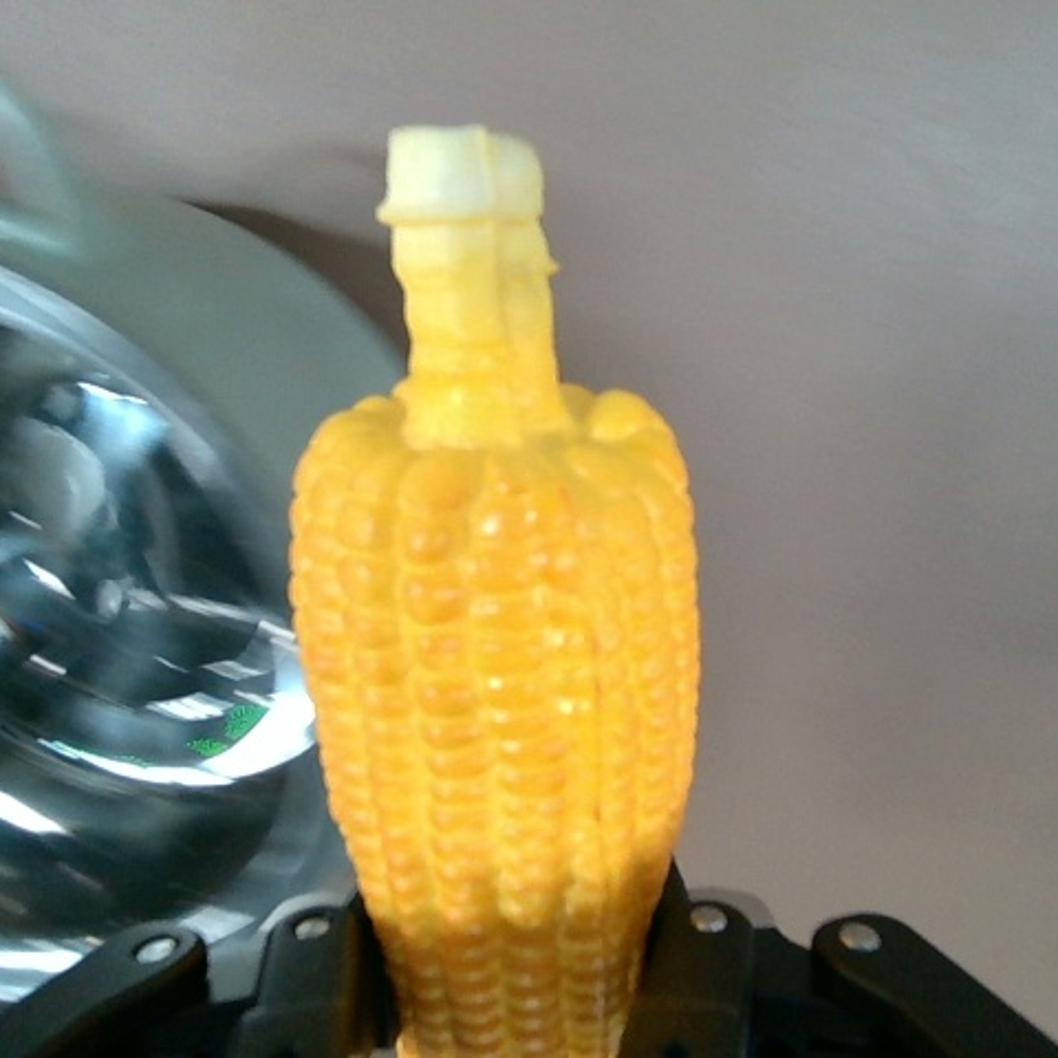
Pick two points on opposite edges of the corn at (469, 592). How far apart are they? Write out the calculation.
True size ≈ 4.9 cm
Opposite edges: (292, 592), (695, 592)
Size in the image = 695 − 292 = 403 px
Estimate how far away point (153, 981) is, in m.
0.102
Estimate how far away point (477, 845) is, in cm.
10.2
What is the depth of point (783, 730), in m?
0.361
